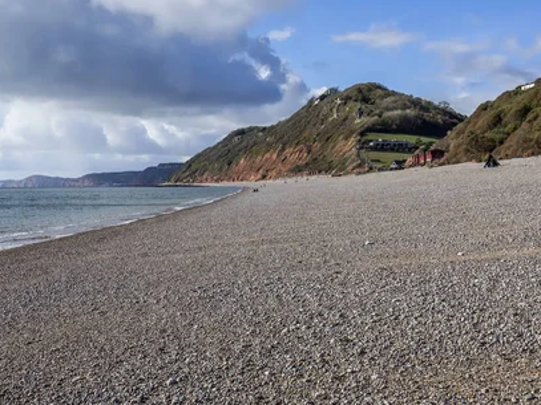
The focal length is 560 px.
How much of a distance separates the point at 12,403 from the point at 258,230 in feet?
38.9

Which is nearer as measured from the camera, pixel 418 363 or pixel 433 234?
pixel 418 363

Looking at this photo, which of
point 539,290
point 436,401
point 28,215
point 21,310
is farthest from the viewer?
point 28,215

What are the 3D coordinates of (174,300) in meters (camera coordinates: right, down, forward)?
(-1.41, 1.45, 8.35)

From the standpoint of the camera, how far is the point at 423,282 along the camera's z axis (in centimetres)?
767

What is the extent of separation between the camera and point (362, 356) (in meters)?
5.27

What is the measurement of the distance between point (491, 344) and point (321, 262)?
510 centimetres

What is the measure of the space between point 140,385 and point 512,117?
170 feet

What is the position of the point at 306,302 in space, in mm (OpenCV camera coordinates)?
(473, 1310, 7423)

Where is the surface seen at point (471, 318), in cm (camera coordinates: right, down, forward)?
(211, 121, 591)

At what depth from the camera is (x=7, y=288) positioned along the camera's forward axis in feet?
35.2

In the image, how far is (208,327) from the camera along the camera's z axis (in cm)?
675

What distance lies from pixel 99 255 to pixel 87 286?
4.67 metres

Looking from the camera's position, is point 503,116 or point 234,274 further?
point 503,116

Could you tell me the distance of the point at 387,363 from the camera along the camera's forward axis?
504 cm

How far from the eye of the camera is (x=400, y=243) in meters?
11.0

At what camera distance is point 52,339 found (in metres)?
6.93

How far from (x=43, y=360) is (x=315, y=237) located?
8414 millimetres

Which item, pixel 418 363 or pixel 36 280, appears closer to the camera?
pixel 418 363

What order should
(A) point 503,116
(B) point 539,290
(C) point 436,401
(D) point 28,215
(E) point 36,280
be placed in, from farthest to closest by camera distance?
(A) point 503,116, (D) point 28,215, (E) point 36,280, (B) point 539,290, (C) point 436,401

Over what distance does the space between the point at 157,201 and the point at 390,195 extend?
40.6 metres

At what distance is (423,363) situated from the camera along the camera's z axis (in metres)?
4.94

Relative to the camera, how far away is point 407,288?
7.42 m
